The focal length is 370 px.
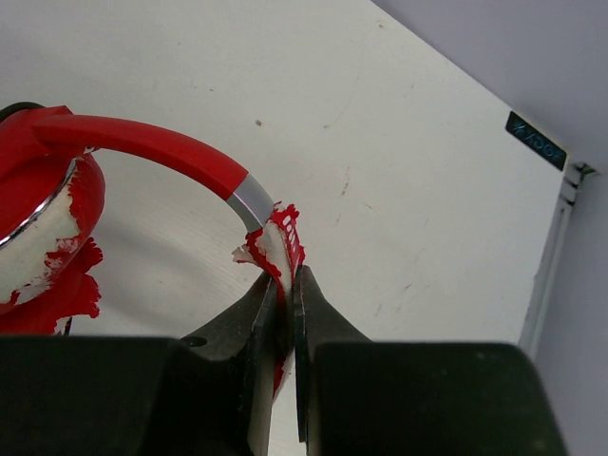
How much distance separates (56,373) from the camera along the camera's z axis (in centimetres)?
3.3

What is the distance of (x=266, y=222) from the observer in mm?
119

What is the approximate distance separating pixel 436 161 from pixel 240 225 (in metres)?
0.246

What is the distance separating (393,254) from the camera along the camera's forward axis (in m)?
0.406

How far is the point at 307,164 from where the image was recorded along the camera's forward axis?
0.388 meters

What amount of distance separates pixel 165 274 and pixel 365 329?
0.668 feet

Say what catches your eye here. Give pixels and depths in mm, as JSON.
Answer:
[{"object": "headband", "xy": [152, 144], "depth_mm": 116}]

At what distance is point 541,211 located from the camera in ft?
1.592

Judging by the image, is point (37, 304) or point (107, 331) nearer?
point (37, 304)

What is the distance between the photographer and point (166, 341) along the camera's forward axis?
3.5cm

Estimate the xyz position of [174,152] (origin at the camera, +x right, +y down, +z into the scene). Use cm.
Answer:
(-4.1, -2.5, 11.6)

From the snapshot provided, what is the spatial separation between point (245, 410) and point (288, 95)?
1.230 ft

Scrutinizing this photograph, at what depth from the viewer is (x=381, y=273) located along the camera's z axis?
1.308 feet

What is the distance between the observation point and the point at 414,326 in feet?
1.319

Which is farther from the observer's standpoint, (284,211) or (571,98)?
(571,98)

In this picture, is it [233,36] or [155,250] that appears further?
[233,36]

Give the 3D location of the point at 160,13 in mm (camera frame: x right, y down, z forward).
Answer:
(-142, -216, 361)
